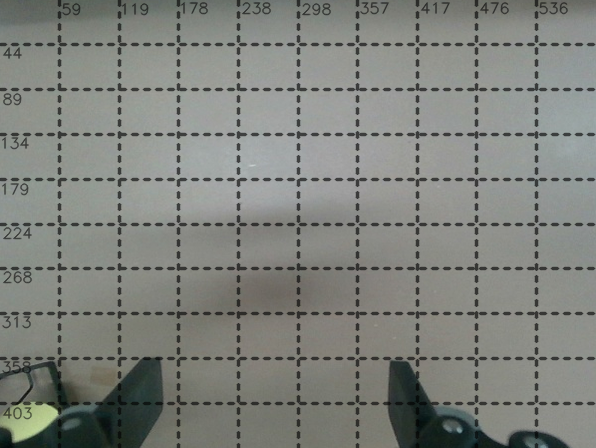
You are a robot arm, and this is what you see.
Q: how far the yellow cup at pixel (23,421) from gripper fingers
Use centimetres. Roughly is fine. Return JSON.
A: {"value_cm": 39}
